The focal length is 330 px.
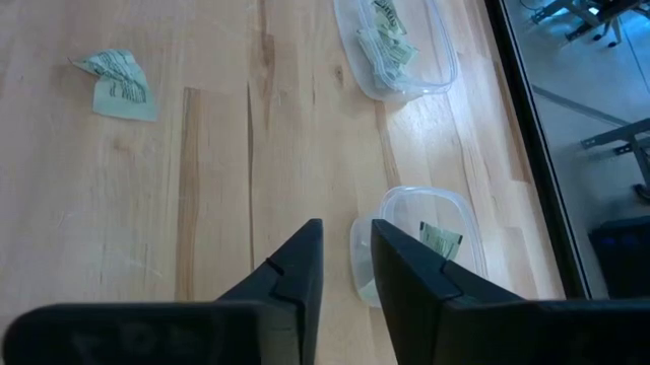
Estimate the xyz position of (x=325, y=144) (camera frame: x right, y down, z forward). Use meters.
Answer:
(0.002, -0.028, 0.264)

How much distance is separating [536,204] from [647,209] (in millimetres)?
3402

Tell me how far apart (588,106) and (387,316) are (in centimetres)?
361.8

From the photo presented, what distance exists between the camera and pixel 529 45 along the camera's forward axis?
262.5 cm

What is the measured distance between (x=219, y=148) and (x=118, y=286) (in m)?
0.098

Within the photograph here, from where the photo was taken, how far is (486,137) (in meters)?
0.380

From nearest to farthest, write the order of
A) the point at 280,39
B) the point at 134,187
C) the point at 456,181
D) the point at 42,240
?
the point at 42,240, the point at 134,187, the point at 280,39, the point at 456,181

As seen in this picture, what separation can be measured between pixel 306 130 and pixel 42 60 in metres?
0.165

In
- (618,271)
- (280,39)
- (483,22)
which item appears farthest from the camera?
(618,271)

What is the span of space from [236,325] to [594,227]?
9.452ft

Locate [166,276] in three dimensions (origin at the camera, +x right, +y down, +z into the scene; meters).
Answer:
(-0.087, 0.053, 0.182)

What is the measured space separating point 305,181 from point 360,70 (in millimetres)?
129

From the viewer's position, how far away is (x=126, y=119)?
0.195 meters

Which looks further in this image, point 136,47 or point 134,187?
point 136,47

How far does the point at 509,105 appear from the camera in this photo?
427mm

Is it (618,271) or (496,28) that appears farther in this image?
(618,271)

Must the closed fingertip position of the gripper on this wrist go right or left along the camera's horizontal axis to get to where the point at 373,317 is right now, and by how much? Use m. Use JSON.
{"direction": "right", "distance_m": 0.026}

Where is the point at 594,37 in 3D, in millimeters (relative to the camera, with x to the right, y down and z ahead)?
(2821, -1486, 3397)

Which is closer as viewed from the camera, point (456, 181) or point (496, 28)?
point (456, 181)

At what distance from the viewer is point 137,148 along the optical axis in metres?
0.194

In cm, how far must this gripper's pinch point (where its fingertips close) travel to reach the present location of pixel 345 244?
14.0

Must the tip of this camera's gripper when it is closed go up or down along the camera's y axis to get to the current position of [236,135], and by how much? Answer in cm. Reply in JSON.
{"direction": "up", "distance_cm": 4.9}

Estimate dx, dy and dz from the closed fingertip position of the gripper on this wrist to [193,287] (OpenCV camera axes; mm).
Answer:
(-84, 43, 78)

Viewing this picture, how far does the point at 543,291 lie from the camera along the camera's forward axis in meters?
0.346

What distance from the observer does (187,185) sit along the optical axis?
0.662 feet

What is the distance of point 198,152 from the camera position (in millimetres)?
211

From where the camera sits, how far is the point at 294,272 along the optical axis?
6.9cm
